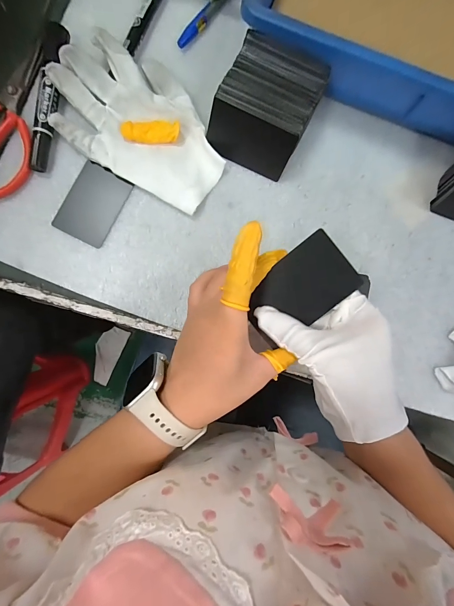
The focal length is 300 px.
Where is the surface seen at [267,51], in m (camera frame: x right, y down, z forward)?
(0.037, -0.229, 0.274)

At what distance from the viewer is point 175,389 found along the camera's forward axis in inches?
8.54

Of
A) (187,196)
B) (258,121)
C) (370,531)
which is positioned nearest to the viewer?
(370,531)

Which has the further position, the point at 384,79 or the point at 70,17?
the point at 70,17

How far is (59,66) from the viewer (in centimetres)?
28.4

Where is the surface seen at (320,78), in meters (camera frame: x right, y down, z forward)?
(0.085, -0.205, 0.274)

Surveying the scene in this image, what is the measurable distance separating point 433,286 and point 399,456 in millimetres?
195

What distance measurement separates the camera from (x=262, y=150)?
0.969 ft

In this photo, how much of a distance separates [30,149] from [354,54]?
31.1 cm

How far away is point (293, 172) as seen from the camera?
12.69 inches

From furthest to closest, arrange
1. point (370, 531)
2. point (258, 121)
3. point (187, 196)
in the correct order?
point (187, 196) > point (258, 121) > point (370, 531)

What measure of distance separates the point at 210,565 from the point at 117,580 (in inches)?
1.71

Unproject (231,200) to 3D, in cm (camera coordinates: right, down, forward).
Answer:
(0.5, -10.7, 31.3)

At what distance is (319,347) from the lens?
0.210 meters

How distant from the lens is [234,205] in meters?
0.312

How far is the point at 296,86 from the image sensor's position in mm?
273

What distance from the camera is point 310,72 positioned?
0.275m

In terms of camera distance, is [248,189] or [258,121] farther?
[248,189]

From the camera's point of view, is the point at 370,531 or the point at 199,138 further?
the point at 199,138

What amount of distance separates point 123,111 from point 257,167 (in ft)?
0.471

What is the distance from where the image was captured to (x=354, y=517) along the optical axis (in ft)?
0.633

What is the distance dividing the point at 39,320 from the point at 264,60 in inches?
16.64

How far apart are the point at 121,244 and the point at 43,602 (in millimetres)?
255
